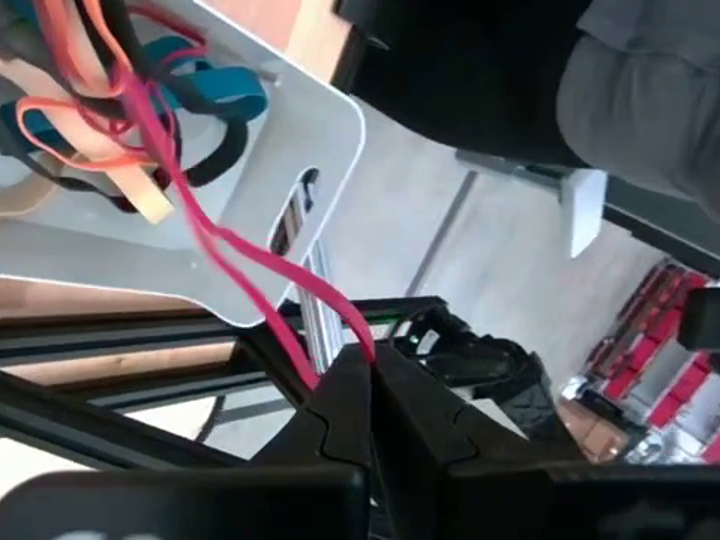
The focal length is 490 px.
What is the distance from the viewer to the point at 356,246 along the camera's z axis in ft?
5.867

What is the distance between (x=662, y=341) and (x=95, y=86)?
5572 millimetres

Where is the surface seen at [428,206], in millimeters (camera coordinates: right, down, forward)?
(266, -252, 1962)

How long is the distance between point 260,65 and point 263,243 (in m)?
0.099

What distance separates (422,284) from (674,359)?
3742 millimetres

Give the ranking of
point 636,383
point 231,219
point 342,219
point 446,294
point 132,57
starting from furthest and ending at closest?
point 636,383 > point 446,294 > point 342,219 > point 231,219 > point 132,57

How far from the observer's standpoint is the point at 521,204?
245.6cm

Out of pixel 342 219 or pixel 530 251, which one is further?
pixel 530 251

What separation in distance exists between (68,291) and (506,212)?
2303mm

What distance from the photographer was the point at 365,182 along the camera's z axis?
1637mm

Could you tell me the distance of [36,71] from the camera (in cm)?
17.1

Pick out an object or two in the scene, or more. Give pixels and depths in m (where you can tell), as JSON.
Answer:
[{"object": "bin", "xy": [300, 165], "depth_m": 0.276}, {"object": "bands", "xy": [72, 90]}]

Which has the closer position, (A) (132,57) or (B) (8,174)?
(A) (132,57)

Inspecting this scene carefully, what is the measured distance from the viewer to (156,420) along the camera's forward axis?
352 millimetres

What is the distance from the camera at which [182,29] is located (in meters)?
0.226

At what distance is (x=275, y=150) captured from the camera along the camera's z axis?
0.949ft

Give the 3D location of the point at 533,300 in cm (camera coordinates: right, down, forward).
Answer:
(111.7, 20.1, 325.8)

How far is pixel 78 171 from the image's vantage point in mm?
221
